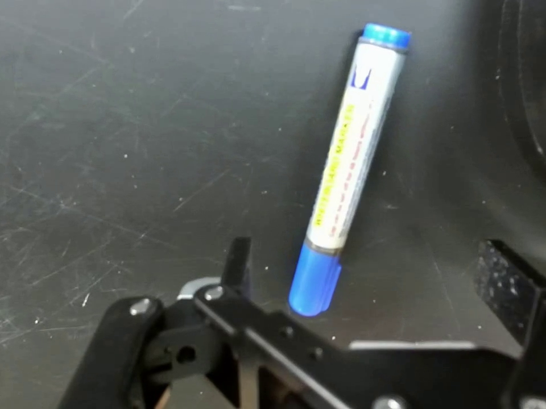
Q1. checking depth order, point (14, 298) or the blue end plug nearer the camera?
A1. blue end plug

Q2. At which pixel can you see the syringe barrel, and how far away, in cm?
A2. no syringe barrel in this image

Q3. Find the pale barrel and give the pixel.
A3. (355, 141)

